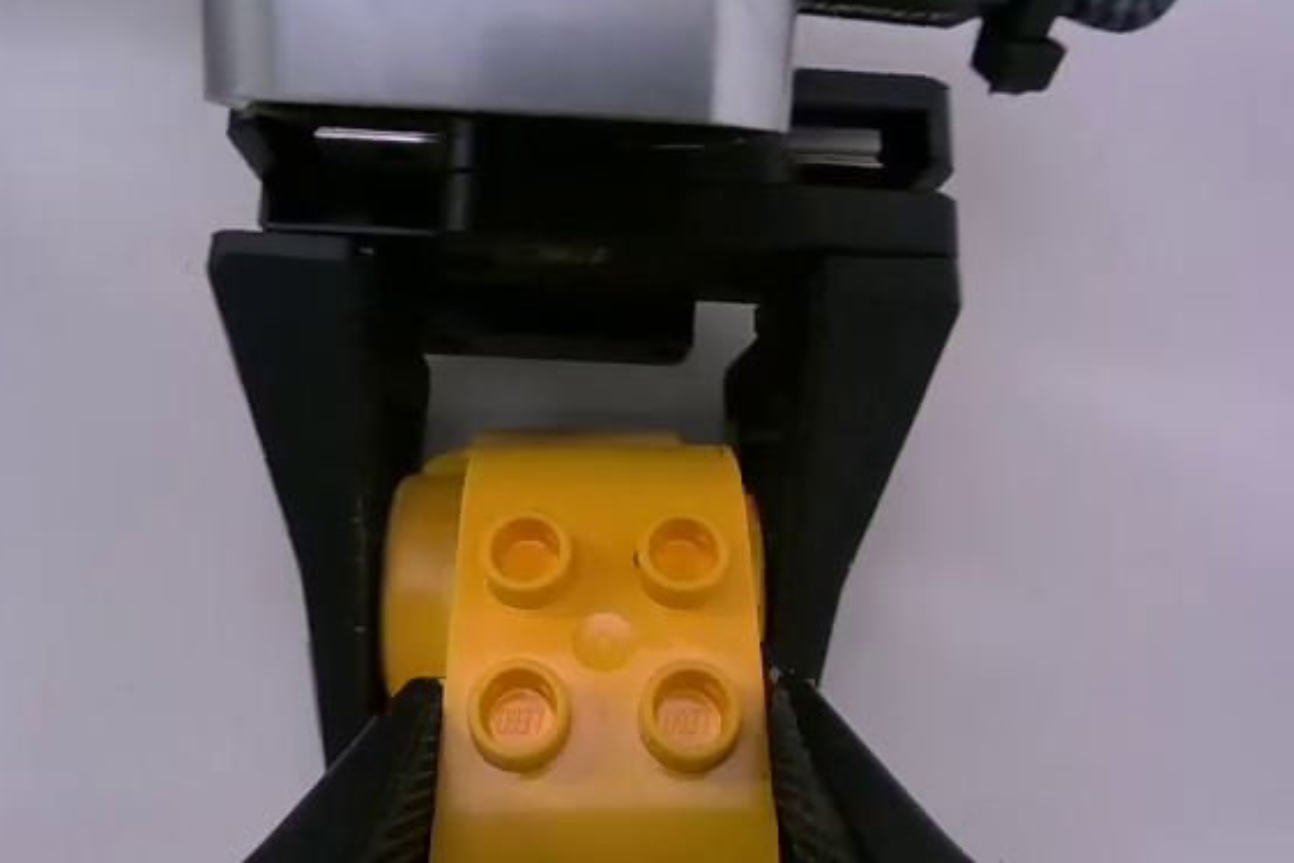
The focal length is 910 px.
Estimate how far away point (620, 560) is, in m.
0.097
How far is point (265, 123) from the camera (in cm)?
11.9
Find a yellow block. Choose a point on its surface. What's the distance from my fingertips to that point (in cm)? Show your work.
Where the fingertips would meet: pixel (603, 725), depth ≈ 9.5 cm
Yellow block: pixel (602, 799), depth ≈ 8.3 cm
Ahead = object depth − fingertip depth = 8.3 − 9.5 = -1.2 cm
Right of the fingertips ≈ 0.0 cm
Down from the fingertips ≈ 0.3 cm
Total distance = √(ahead² + right² + down²) = √((-1.2)² + 0.0² + 0.3²) = 1.2 cm
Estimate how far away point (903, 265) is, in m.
0.115
